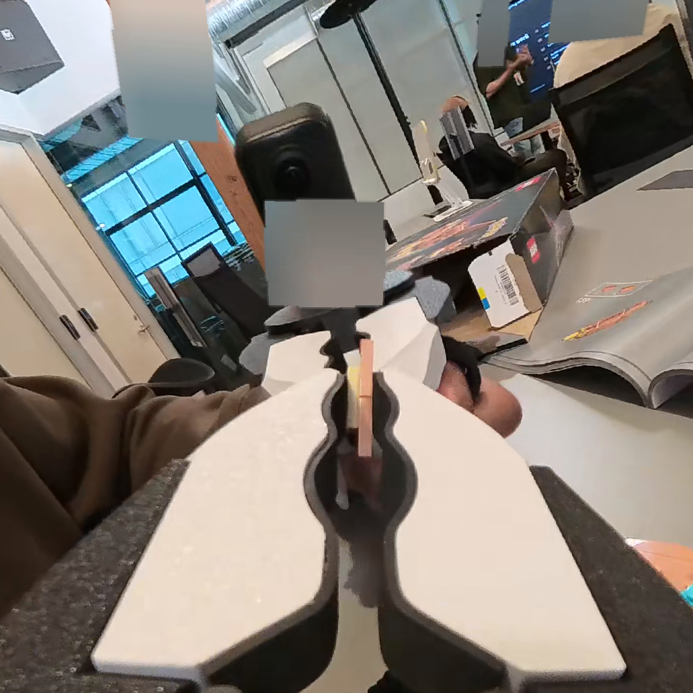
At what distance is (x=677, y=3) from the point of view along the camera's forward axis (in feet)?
6.150

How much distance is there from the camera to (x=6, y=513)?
0.317m

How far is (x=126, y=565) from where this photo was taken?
0.073m

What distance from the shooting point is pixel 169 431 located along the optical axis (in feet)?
1.316

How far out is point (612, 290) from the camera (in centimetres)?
44.1

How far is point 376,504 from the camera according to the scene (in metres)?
0.256

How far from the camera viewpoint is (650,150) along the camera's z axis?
2120mm

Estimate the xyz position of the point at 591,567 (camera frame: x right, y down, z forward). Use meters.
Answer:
(0.035, 0.032, 0.073)

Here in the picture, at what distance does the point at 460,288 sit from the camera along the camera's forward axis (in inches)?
22.80

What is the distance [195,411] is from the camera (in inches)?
16.03
